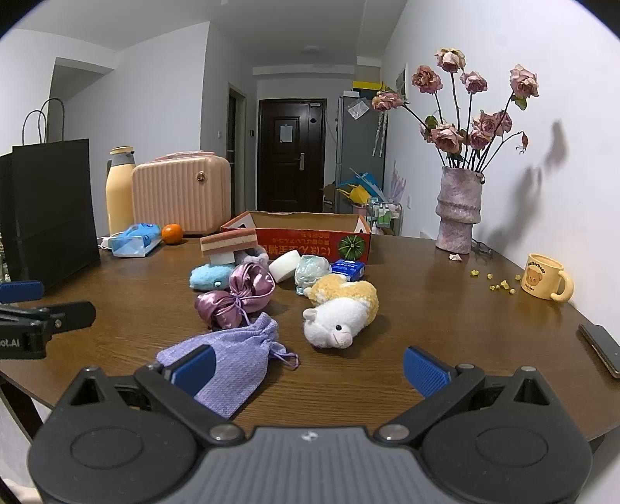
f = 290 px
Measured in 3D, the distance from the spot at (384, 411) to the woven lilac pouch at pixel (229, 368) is 15.5cm.
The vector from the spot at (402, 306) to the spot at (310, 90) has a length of 506.8cm.
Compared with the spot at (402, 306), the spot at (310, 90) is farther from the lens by 380.8cm.
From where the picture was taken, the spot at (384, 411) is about 25.2cm away.
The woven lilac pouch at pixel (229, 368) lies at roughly 25.7cm from the camera.
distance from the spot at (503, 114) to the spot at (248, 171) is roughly 449.0cm
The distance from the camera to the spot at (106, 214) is 299.9cm.
